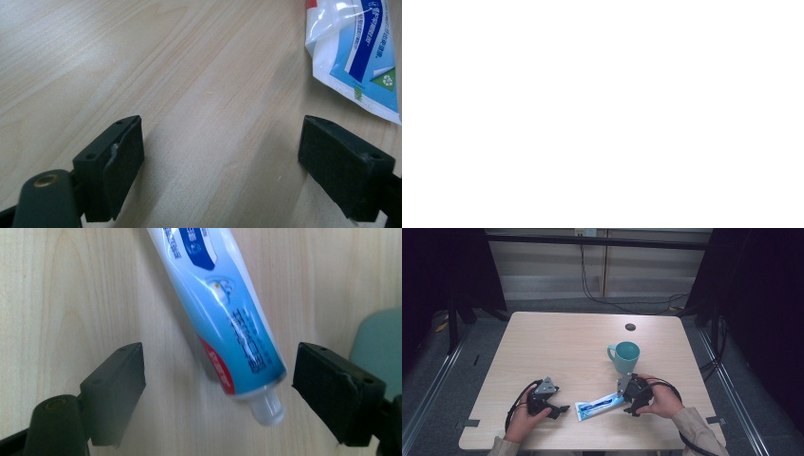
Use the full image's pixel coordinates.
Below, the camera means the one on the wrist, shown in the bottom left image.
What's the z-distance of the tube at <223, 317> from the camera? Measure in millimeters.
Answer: approx. 99 millimeters
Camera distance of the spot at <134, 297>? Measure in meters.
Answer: approx. 0.124 meters
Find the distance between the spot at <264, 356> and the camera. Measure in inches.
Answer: approx. 4.0 inches
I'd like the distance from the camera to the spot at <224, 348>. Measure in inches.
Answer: approx. 4.0 inches
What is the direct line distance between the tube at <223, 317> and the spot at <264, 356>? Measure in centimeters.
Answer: approx. 2.8 centimeters
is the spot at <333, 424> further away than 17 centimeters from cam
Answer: no
